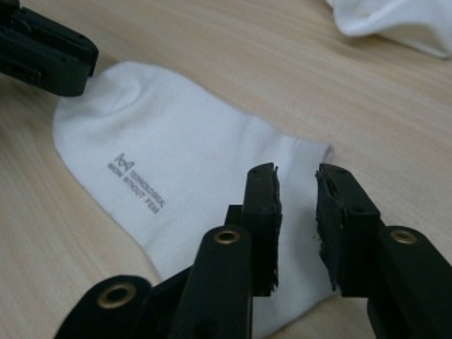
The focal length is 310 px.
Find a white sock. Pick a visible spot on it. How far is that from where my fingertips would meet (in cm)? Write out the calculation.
Where the fingertips would meet: pixel (293, 187), depth ≈ 11.2 cm
White sock: pixel (160, 149), depth ≈ 15.8 cm
Ahead = object depth - fingertip depth = 15.8 - 11.2 = 4.6 cm
Right of the fingertips ≈ -6.5 cm
Down from the fingertips ≈ -1.7 cm
Straight-line distance = √(ahead² + right² + down²) = √(4.6² + (-6.5)² + (-1.7)²) = 8.1 cm
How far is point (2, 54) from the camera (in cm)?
14.9
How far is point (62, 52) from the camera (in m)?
0.16
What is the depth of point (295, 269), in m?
0.12
